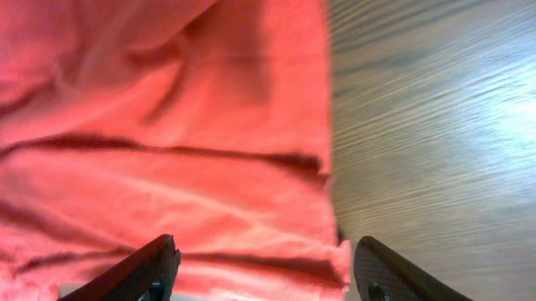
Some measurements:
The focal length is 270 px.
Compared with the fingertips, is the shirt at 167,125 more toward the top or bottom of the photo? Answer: top
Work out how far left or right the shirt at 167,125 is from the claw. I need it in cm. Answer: 6.6 cm left
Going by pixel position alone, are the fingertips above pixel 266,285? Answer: yes
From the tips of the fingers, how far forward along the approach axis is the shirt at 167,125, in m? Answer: 0.100 m
